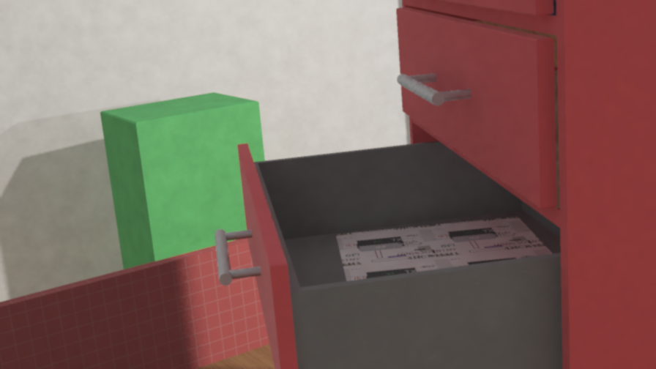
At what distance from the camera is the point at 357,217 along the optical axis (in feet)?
3.361

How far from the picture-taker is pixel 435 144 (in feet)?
3.338

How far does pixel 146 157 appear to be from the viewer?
250.0cm

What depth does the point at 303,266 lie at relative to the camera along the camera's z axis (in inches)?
36.48

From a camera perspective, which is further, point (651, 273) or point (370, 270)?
point (370, 270)

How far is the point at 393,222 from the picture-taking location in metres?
1.032

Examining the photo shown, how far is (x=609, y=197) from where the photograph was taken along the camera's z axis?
601 mm

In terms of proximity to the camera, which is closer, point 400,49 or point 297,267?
point 297,267

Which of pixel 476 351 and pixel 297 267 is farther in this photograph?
pixel 297 267

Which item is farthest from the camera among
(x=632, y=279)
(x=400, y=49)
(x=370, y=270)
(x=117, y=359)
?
(x=117, y=359)

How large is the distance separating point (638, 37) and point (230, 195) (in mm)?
2145

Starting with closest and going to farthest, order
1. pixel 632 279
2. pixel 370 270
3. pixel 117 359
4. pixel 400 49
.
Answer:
pixel 632 279 → pixel 370 270 → pixel 400 49 → pixel 117 359

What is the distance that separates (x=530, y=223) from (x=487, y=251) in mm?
102

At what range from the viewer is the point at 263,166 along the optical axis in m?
0.993

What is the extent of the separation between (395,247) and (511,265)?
340 millimetres

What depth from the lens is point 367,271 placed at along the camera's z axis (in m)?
0.894

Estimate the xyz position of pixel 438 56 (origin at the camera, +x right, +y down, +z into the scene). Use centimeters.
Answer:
(10.3, -11.9, 83.0)

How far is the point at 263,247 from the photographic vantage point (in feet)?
2.154

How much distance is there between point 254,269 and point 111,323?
22.78 inches

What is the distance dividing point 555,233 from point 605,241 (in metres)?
0.354

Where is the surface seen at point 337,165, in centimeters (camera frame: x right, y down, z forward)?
(1.1, -2.1, 100.6)

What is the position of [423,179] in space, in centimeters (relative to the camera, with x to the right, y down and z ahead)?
(10.9, -0.6, 102.5)

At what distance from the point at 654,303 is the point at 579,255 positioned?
0.069m
